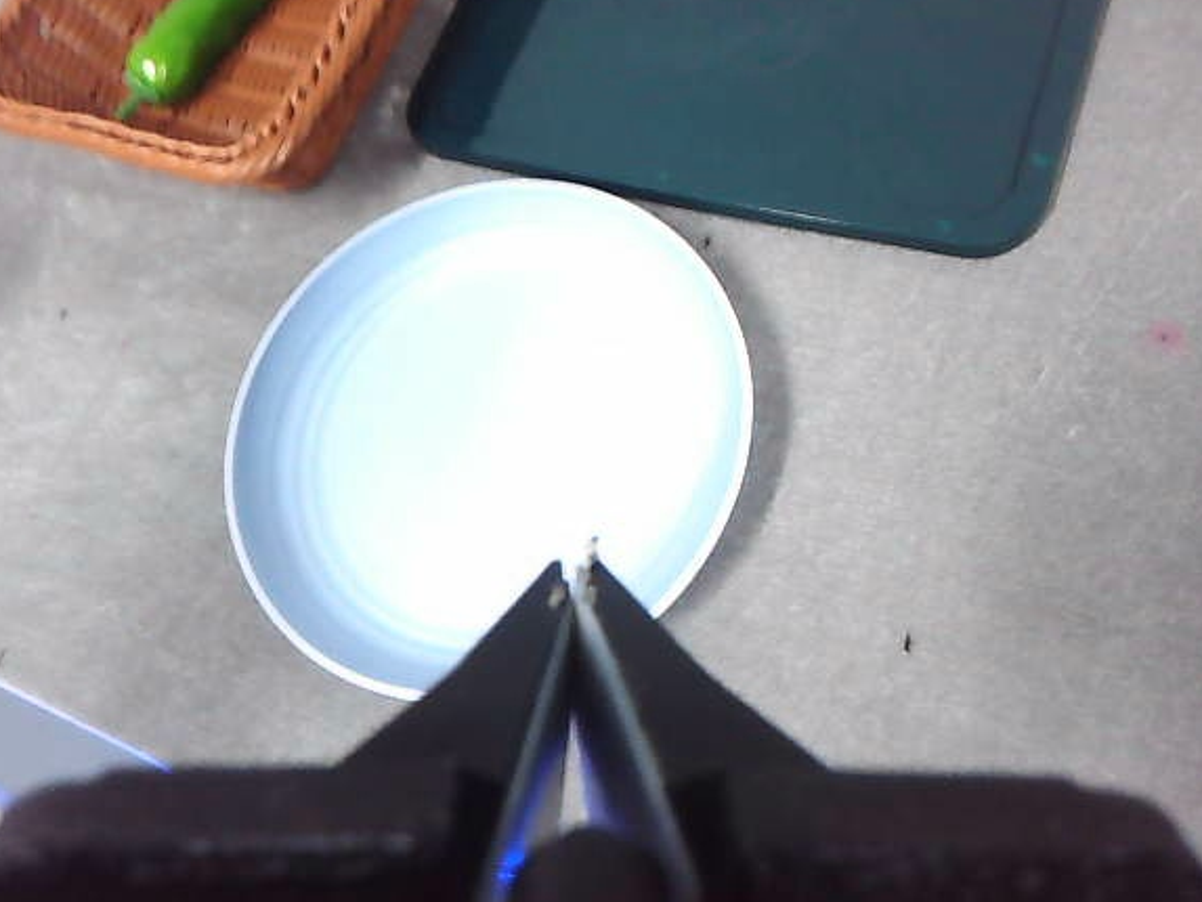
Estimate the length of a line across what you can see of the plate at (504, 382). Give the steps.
Real span ≈ 19.6 cm
Edge pixels: (228, 511), (741, 340)
Apparent span = √((741 - 228)² + (511 - 340)²) = 541 px
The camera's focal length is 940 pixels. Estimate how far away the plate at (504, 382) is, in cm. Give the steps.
Depth = focal length · real span / apparent span = 940 · 19.6 / 541 = 34.1 cm
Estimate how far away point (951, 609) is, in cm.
29.9
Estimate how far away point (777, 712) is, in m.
0.302
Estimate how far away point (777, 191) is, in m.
0.363
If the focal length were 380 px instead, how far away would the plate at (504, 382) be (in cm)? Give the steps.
Depth = focal length · real span / apparent span = 380 · 19.6 / 541 = 13.8 cm
